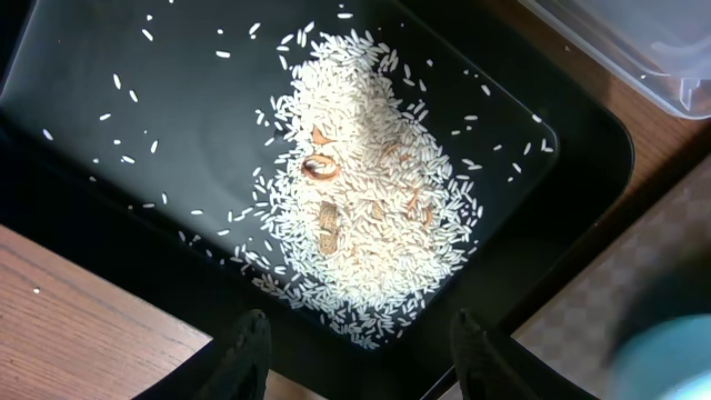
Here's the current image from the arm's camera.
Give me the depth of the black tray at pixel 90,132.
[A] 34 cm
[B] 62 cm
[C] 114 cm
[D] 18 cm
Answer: D
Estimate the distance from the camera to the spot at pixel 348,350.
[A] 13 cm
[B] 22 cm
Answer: B
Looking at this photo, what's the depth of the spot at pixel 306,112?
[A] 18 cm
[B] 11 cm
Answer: A
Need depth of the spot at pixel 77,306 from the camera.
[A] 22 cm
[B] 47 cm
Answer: A
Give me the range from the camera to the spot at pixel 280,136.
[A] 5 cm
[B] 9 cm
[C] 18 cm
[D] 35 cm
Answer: C
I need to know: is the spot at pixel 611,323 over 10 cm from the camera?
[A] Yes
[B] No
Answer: A
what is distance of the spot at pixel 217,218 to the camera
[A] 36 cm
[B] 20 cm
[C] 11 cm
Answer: B
